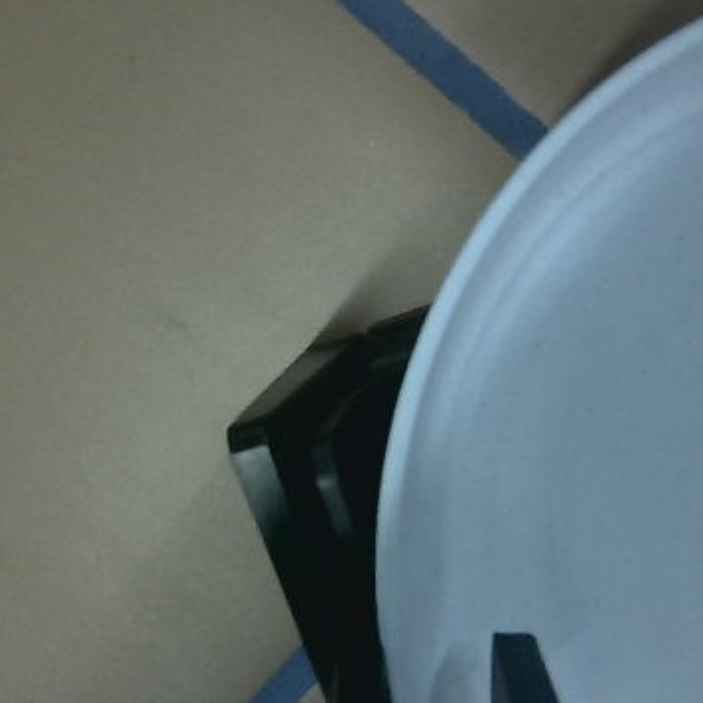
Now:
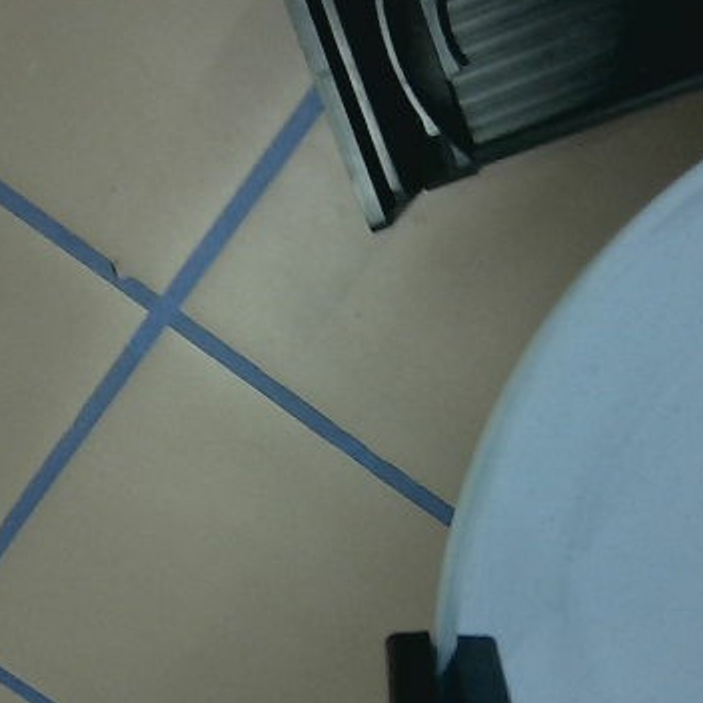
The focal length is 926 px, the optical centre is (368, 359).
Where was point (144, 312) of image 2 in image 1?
out of view
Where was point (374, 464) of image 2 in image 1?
out of view
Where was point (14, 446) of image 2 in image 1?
out of view
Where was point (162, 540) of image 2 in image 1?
out of view
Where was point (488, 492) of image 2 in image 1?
moved
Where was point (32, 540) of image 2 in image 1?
out of view
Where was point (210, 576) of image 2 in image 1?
out of view
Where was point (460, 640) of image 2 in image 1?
on the gripper
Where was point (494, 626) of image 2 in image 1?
moved
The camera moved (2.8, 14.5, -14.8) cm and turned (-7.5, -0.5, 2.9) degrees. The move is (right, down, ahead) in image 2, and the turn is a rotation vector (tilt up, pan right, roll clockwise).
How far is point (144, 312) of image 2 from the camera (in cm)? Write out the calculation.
Match in image 1: out of view, so can't triangulate
Estimated depth ≈ 43.6 cm
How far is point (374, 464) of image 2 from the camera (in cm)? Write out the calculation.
Match in image 1: out of view, so can't triangulate
Estimated depth ≈ 45.0 cm
